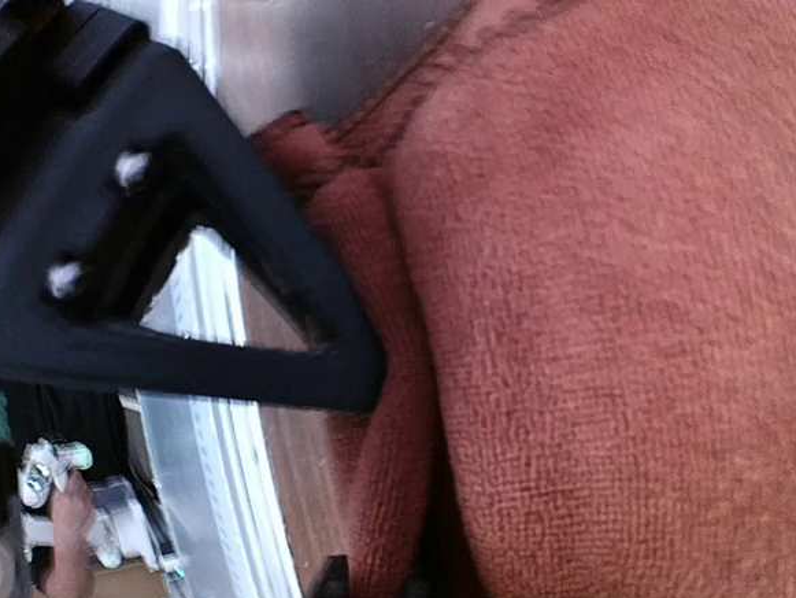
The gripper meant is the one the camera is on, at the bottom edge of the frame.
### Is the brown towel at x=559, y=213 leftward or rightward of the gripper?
Right

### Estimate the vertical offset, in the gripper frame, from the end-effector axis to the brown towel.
Up 3.0 inches

